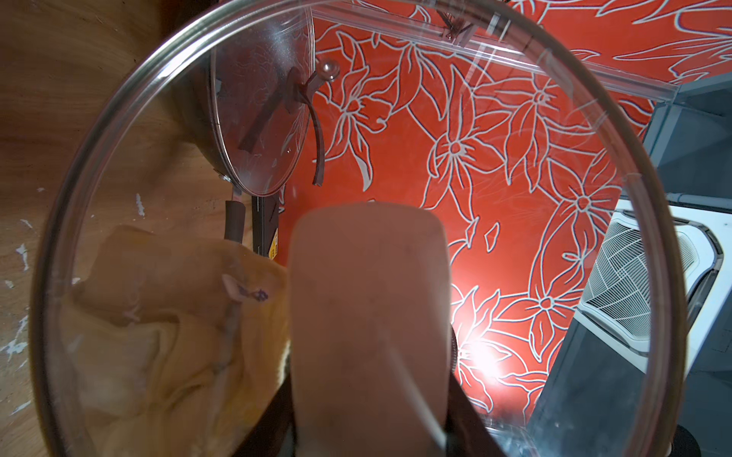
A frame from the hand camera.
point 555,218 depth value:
0.70m
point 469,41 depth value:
0.65m
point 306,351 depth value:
0.07m
